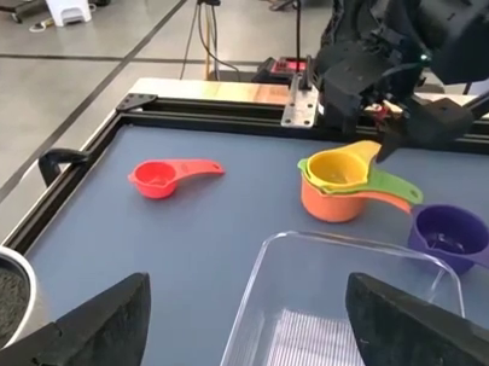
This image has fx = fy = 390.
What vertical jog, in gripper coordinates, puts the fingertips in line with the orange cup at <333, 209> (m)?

It's 0.090 meters down in the gripper's frame.

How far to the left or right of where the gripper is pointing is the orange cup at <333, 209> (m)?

Around 0.130 meters right.

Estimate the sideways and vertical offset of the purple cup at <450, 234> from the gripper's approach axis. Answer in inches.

Go 9.7 inches right and 4.1 inches down.

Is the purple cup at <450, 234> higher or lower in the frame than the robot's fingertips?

The purple cup at <450, 234> is higher in the frame.

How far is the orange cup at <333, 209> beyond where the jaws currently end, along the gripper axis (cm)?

Close to 34.7 centimeters.

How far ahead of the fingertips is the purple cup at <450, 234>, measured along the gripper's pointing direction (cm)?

The purple cup at <450, 234> is 29.9 centimeters ahead.

